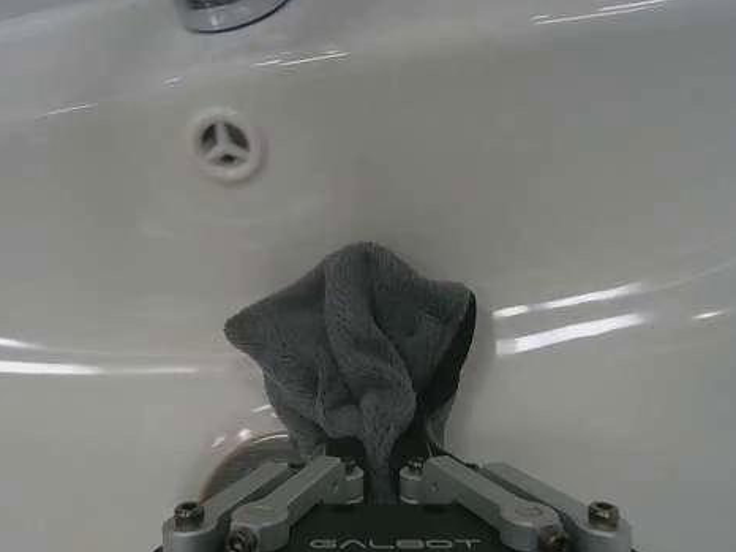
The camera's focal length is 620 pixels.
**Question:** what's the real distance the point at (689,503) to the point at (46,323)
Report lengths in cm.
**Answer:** 27.3 cm

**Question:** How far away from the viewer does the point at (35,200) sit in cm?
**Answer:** 25.3 cm

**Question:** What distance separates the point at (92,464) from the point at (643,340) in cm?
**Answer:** 22.9 cm

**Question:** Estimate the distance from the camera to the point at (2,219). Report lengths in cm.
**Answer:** 26.0 cm

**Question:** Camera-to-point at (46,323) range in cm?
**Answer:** 28.1 cm

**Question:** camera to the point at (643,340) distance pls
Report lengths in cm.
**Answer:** 21.1 cm

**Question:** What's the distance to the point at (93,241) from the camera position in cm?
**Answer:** 26.0 cm

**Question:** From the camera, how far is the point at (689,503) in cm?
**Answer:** 19.6 cm

